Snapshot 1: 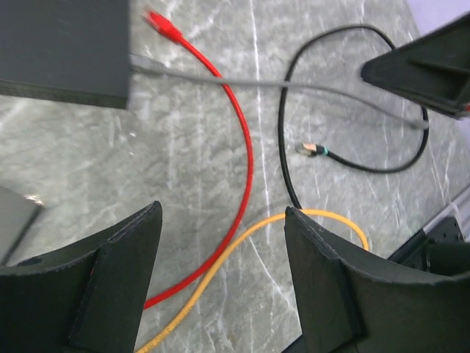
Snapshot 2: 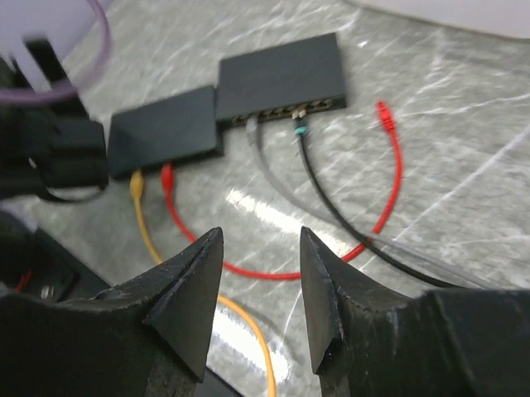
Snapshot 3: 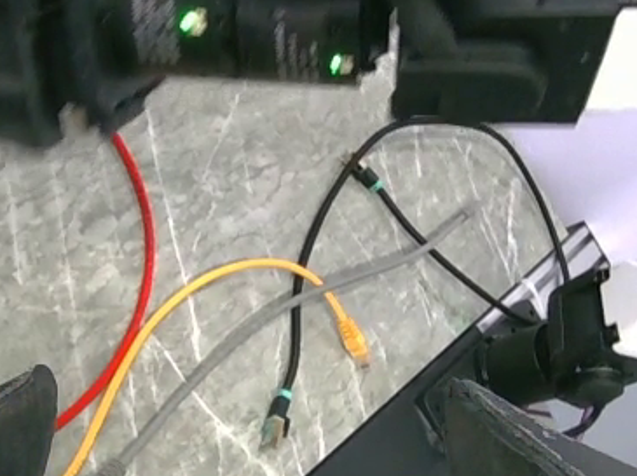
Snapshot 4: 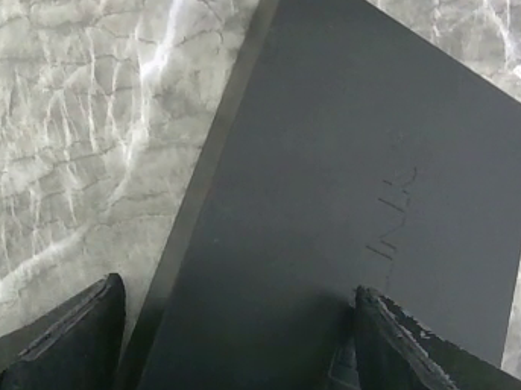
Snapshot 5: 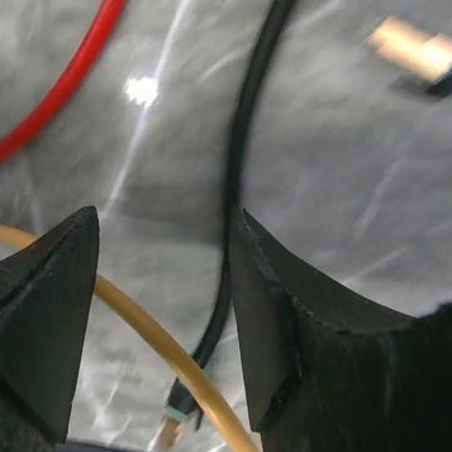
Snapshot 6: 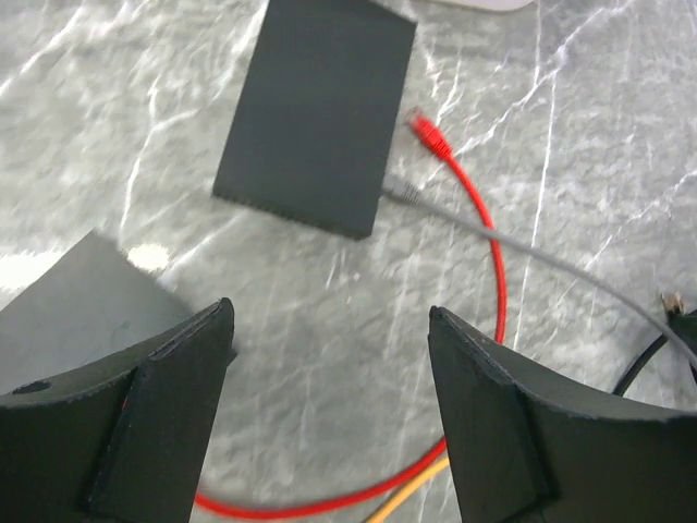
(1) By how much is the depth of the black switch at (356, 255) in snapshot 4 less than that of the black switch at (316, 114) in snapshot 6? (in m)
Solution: 0.106
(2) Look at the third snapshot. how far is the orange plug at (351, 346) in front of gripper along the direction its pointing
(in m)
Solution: 0.225
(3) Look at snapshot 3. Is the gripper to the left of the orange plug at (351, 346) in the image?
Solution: yes
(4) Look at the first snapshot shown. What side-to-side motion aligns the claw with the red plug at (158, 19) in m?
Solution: 0.071 left
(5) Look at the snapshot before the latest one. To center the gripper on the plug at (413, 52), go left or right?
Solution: right
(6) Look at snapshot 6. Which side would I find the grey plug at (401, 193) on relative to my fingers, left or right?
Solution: right
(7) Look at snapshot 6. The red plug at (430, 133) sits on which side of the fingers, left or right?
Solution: right
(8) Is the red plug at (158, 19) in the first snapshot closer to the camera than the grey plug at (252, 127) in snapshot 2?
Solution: yes
